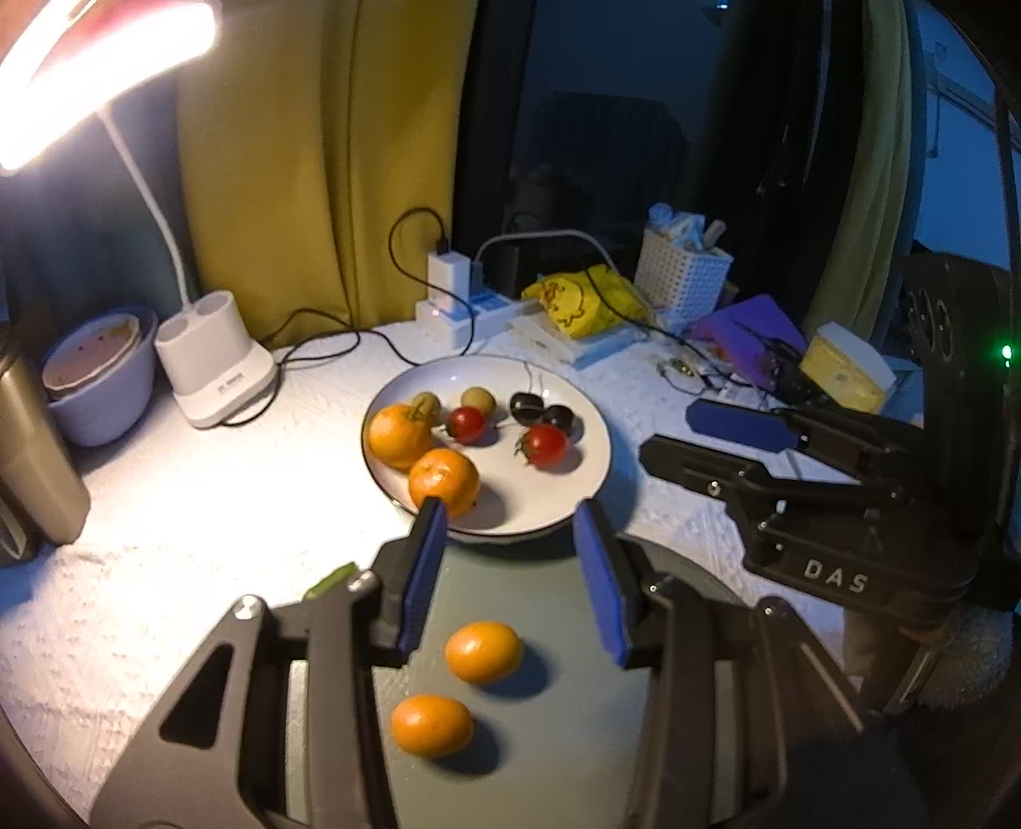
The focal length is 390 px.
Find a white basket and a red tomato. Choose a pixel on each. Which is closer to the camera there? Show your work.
White basket: at (682, 283), depth ≈ 43.4 cm
Red tomato: at (544, 444), depth ≈ 26.8 cm
Compare the depths: 26.8 < 43.4
Closer to the camera: red tomato
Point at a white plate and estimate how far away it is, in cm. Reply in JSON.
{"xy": [522, 502], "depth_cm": 25.6}
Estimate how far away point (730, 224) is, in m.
0.82
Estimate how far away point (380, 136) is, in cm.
26.8
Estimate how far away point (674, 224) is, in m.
0.42
